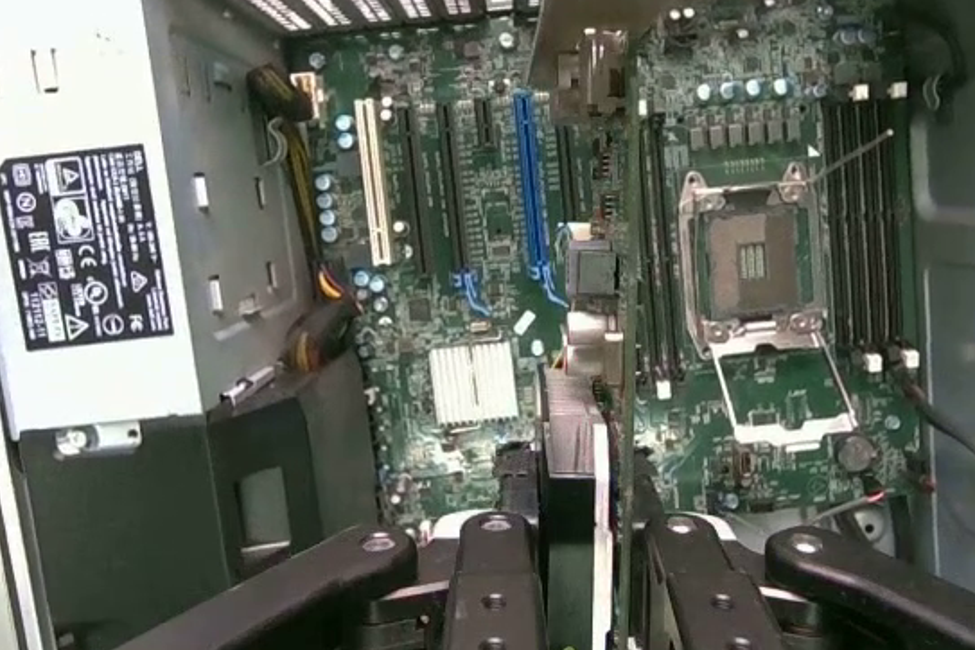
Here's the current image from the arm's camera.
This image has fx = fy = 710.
Q1. Moving the processor socket away from the photo's centre by pulling: which side is the puller on, right or left?
A1. Right

Q2. If this photo were printed across a two-page spread, which page would the processor socket be on, left or right?
A2. Right

